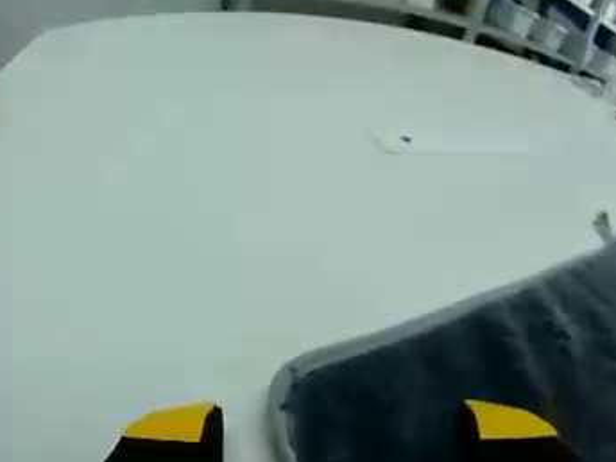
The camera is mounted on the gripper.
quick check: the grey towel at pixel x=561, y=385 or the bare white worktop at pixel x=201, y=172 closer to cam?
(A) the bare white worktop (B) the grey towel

B

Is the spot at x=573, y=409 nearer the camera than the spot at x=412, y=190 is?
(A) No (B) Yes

B

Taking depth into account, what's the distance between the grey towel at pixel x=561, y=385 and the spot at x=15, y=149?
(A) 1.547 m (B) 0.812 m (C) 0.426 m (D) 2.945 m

C

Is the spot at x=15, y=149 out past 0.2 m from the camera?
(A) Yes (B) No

A

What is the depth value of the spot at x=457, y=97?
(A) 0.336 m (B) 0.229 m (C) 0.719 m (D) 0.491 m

D

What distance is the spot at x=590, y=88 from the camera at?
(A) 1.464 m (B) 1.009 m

B

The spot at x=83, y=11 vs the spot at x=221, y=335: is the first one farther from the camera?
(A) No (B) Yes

B

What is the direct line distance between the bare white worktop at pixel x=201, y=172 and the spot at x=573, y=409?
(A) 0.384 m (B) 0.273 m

B

